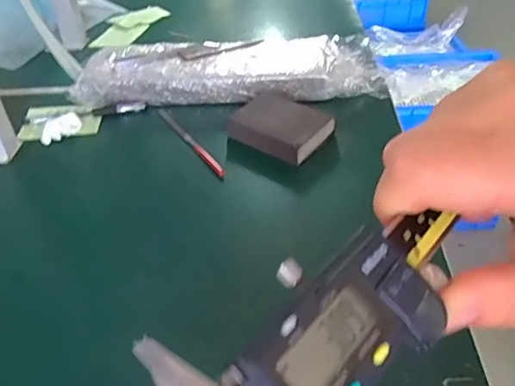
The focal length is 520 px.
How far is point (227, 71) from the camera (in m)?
0.644
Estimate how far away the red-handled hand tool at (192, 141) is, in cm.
58.9
